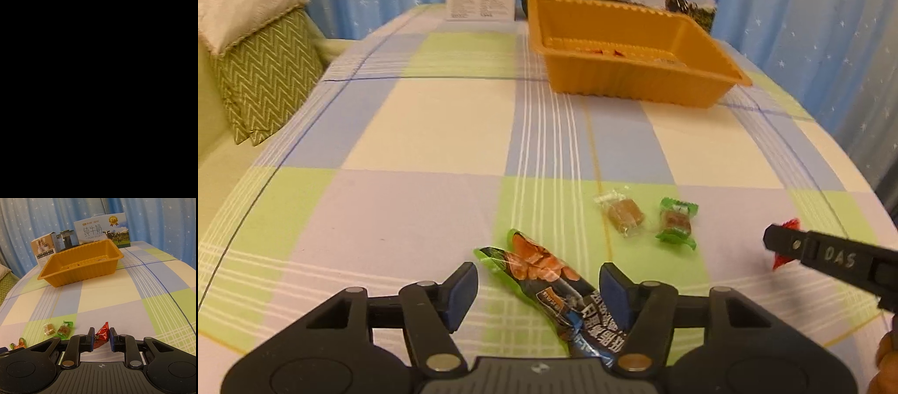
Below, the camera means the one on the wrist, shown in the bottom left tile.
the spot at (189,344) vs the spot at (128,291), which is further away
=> the spot at (128,291)
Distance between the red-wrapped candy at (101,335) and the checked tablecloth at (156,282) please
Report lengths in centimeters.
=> 22.7 centimetres
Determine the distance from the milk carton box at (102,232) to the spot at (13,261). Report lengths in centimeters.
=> 125.8 centimetres
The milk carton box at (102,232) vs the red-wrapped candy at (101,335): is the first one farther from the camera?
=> yes
